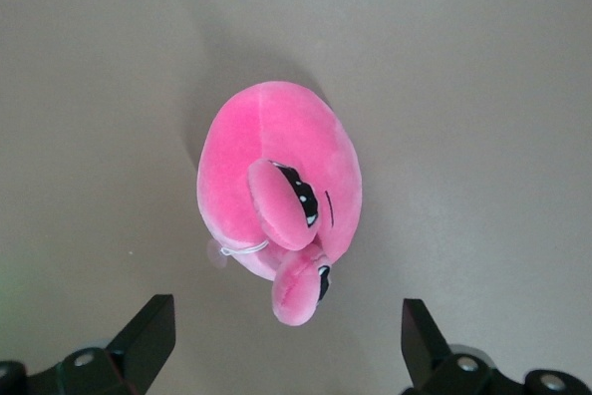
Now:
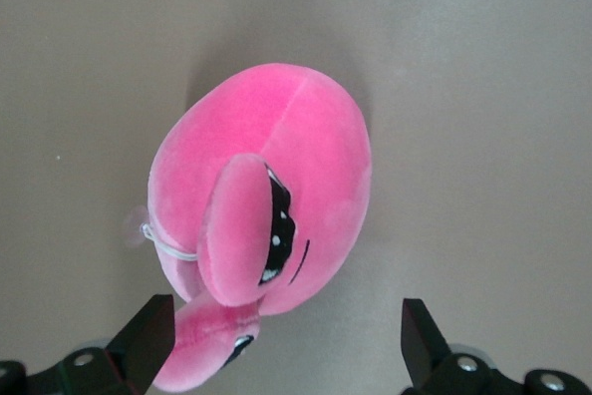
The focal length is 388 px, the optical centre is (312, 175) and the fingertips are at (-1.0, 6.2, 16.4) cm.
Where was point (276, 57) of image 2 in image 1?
[231, 90]
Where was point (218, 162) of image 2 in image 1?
[241, 178]
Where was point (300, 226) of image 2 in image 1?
[314, 185]
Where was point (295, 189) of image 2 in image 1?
[297, 164]
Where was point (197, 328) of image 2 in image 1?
[292, 275]
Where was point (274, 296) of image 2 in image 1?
[327, 239]
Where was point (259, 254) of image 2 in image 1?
[297, 209]
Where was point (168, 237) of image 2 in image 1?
[242, 243]
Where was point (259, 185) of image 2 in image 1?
[273, 172]
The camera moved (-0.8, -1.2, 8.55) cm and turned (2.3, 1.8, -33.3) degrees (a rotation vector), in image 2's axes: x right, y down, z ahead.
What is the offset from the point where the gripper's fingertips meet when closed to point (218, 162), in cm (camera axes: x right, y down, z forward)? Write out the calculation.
In image 1: (241, 178)
Lens distortion: small
Corrected for the turn = (241, 178) rotated by (-2.3, -1.8, 33.3) degrees = (235, 150)
Parallax in x = 235 − 218 = 17 px
Pixels from centre = 235 − 312 = -77 px
Depth = (focal length × move right − pixels from centre × move ahead) / parallax = (388 × (-0.8) − (-77) × 8.55) / 17 = (-310.4 − (-658.35)) / 17 = 347.95 / 17 = 20.5 cm
Right of the camera = (x − centre x) × depth / focal length = (218 − 312) × 20.5 / 388 = -5.0 cm
Down from the camera = (y − centre y) × depth / focal length = (162 − 175) × 20.5 / 388 = -0.7 cm
Offset = (right, down, depth) − fingertips = (-5.0, -0.7, 20.5) − (-1.0, 6.2, 16.4) = (-4.0, -6.9, 4.1) cm
Between the fingers? no
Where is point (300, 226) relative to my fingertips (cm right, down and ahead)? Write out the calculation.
In image 1: (314, 185)
Lens distortion: small
Corrected for the turn = (314, 185) rotated by (-2.3, -1.8, 33.3) degrees = (292, 196)
Parallax in y = 196 − 226 = -30 px
Pixels from centre = 196 − 175 = 21 px
Depth = (focal length × move down − pixels from centre × move ahead) / parallax = (388 × (-1.2) − 21 × 8.55) / (-30) = (-465.6 − 179.55) / (-30) = -645.15 / (-30) = 21.5 cm
Right of the camera = (x − centre x) × depth / focal length = (300 − 312) × 21.5 / 388 = -0.7 cm
Down from the camera = (y − centre y) × depth / focal length = (226 − 175) × 21.5 / 388 = 2.8 cm
Offset = (right, down, depth) − fingertips = (-0.7, 2.8, 21.5) − (-1.0, 6.2, 16.4) = (0.3, -3.4, 5.1) cm
Between the fingers? no
